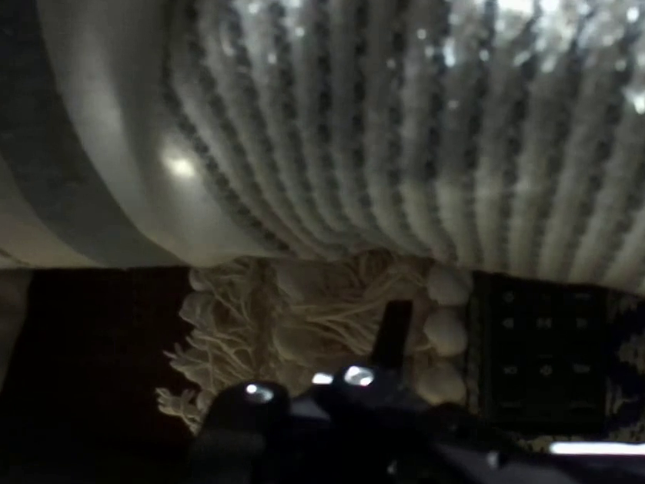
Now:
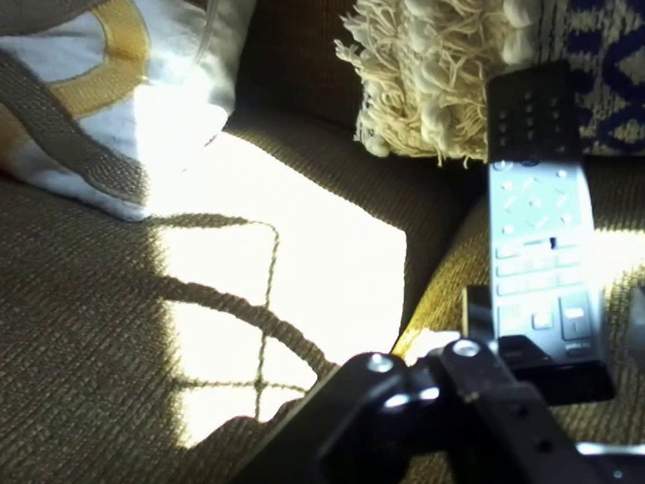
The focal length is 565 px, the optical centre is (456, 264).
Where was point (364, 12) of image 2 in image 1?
[204, 347]
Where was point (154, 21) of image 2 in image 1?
out of view
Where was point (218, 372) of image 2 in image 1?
out of view
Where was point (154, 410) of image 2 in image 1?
out of view
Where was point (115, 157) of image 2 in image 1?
out of view
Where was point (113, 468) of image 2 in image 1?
out of view
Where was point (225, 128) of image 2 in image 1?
out of view
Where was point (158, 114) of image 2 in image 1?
out of view
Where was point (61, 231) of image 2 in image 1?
out of view
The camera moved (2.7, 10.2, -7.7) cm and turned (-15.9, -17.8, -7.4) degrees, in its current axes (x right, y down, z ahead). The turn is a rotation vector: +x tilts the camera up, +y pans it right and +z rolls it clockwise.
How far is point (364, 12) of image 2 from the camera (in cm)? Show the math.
In image 1: (204, 347)
Lens distortion: small
Without the rotation = (204, 347) rotated by (15.9, 17.8, 7.4) degrees = (396, 168)
Disparity in y = 168 - 12 = 156 px
Pixels from centre = 168 - 264 = -96 px
Depth = (focal length * move down - pixels from centre * move ahead) / disparity = (565 * 10.2 - (-96) * (-7.7)) / 156 = (5763 - 739.2) / 156 = 5023.8 / 156 = 32.2 cm
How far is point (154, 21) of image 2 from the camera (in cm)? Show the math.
In image 1: out of view, so can't triangulate
Depth by eye ~ 30.3 cm
